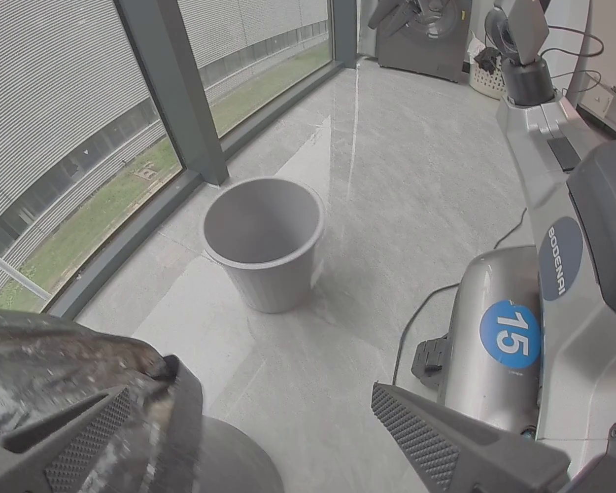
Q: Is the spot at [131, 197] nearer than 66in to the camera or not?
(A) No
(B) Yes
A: B
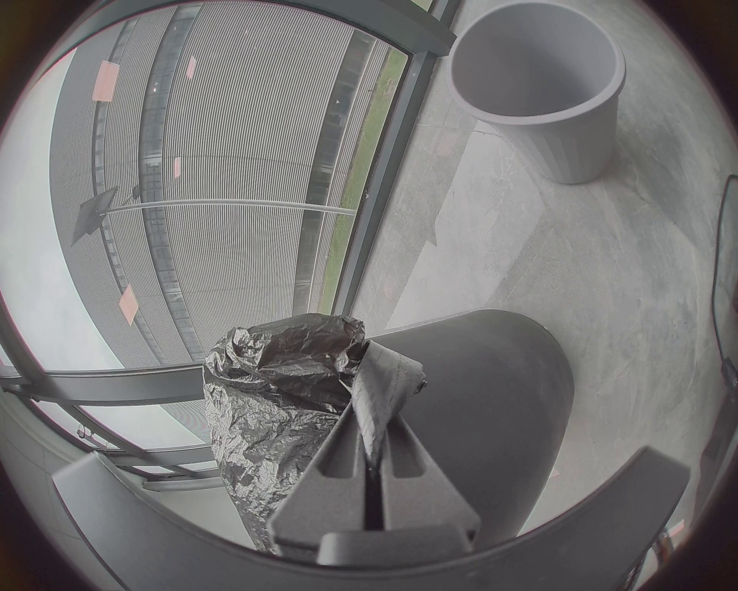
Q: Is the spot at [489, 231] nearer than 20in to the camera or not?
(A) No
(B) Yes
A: B
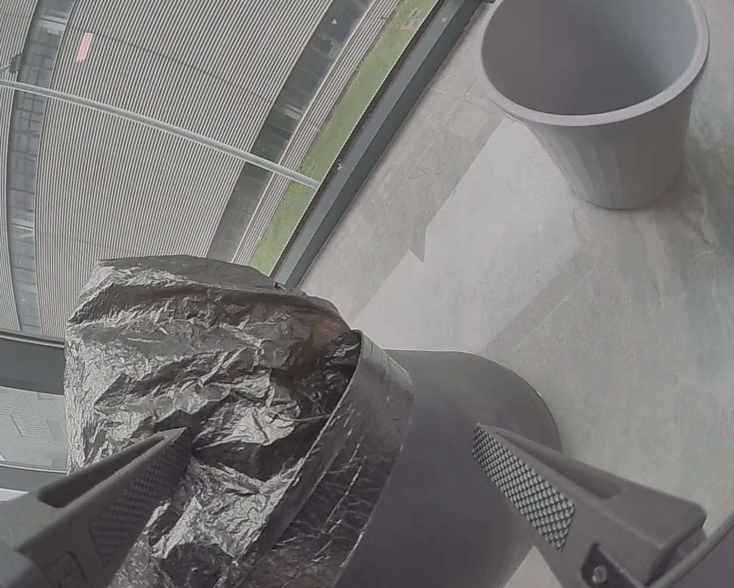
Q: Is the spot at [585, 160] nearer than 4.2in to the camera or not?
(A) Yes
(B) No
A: B
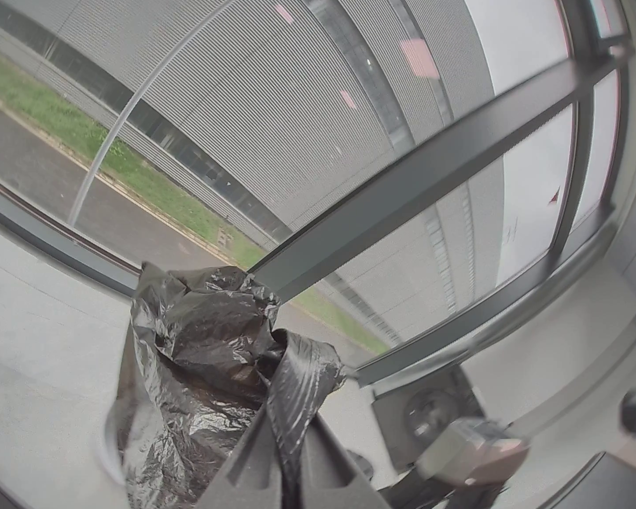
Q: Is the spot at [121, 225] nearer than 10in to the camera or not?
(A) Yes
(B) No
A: B
